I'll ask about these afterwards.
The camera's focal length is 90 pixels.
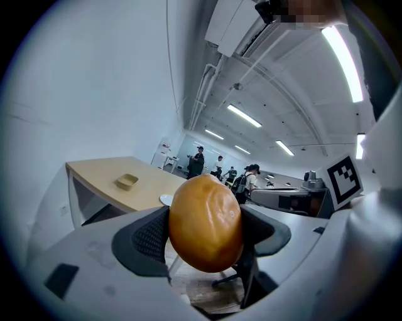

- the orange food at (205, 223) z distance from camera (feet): 0.2
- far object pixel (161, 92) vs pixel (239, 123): pixel (239, 123)
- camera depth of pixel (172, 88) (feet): 4.6
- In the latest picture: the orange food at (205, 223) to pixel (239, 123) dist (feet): 16.5
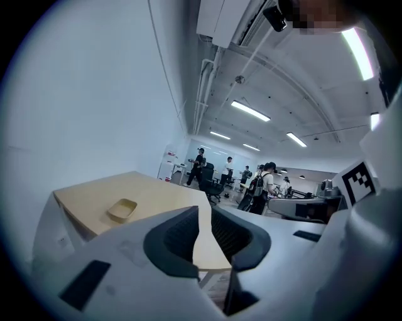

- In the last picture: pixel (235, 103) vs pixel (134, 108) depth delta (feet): 4.4
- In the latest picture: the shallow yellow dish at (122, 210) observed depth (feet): 1.3
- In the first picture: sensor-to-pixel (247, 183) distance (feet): 6.2
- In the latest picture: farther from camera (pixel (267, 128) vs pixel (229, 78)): pixel (267, 128)
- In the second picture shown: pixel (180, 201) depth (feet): 2.5
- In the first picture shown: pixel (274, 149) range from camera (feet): 16.1
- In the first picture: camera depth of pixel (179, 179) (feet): 4.1
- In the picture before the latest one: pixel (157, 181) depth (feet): 2.8
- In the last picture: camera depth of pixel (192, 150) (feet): 15.4
